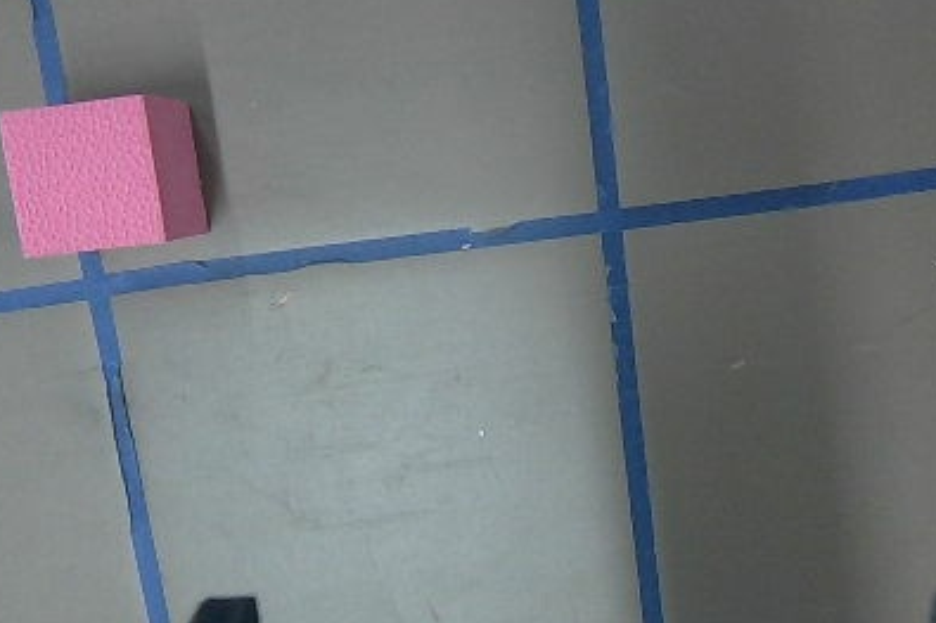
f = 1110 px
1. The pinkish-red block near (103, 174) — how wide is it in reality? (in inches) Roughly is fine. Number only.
3
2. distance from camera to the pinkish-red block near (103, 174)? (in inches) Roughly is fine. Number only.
17
